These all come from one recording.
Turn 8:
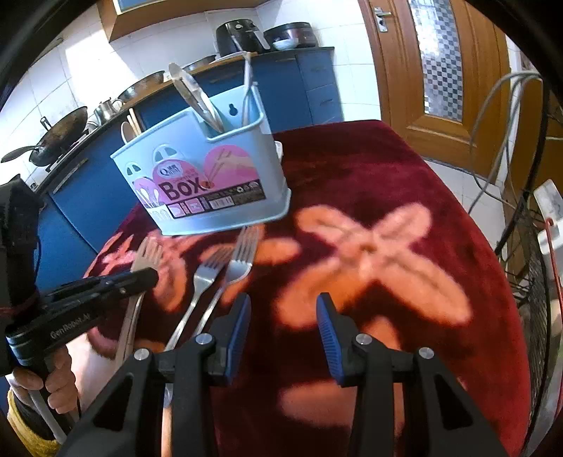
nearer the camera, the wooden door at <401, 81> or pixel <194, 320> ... Pixel <194, 320>
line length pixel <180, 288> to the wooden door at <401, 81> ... 58.4 inches
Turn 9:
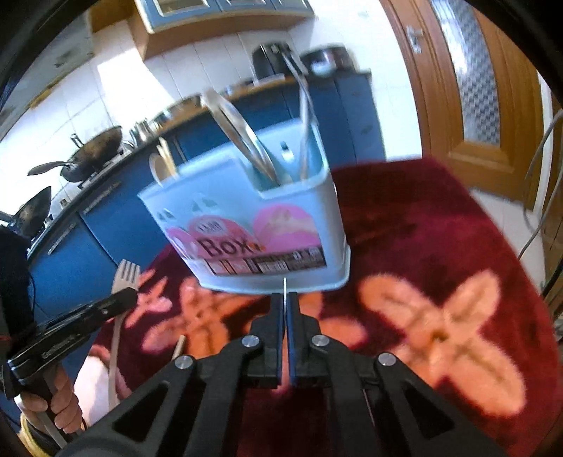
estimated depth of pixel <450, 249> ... 6.8 inches
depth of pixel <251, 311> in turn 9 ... 8.0 inches
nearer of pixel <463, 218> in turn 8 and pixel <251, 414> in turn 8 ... Pixel <251, 414> in turn 8
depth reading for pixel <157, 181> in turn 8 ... 8.0 inches
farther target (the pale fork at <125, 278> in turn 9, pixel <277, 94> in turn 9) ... Pixel <277, 94> in turn 9
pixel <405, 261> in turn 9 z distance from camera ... 7.3 inches
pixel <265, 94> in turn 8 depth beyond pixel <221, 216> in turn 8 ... 22.7 inches
